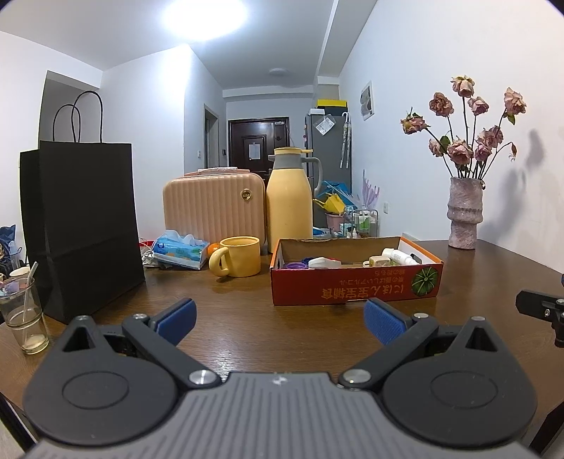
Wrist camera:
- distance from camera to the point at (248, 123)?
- Roughly 4.80m.
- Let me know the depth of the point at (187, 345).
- 0.34m or so.
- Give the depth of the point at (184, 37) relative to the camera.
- The depth is 2.30m.
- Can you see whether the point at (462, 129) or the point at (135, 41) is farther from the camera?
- I think the point at (135, 41).
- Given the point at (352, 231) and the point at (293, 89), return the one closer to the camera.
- The point at (352, 231) is nearer the lens.
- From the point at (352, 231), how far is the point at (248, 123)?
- approx 3.49m
